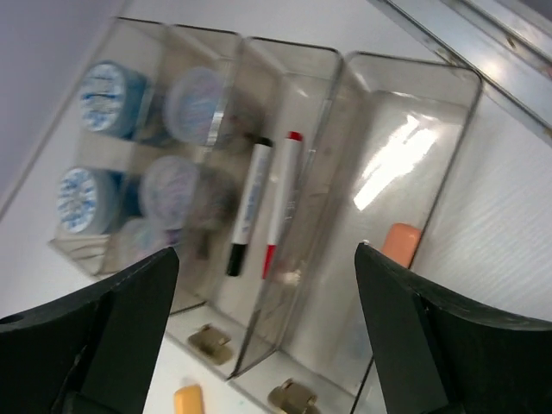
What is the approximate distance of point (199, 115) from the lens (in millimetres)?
262

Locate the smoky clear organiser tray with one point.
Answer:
(466,130)

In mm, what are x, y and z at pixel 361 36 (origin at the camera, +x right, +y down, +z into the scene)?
(65, -133, 260)

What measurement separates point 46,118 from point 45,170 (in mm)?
74

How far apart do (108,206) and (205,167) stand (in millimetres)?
108

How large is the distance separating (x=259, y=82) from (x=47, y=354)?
0.245 m

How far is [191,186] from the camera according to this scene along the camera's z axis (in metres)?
0.259

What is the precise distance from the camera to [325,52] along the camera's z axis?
0.723 feet

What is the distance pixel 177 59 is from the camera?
288 millimetres

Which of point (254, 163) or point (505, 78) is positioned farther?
point (254, 163)

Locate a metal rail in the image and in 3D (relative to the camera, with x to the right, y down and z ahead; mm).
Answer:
[483,52], at (139, -106, 227)

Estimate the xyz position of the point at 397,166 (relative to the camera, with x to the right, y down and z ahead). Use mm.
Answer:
(85, -31, 242)

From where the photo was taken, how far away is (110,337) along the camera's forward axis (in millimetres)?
91

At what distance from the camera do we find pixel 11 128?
462 millimetres

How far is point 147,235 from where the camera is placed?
0.279 m

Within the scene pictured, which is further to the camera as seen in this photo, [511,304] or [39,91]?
[39,91]

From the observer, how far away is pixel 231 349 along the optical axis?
26.0cm

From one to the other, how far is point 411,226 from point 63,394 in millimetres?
215

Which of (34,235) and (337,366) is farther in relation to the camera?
(34,235)
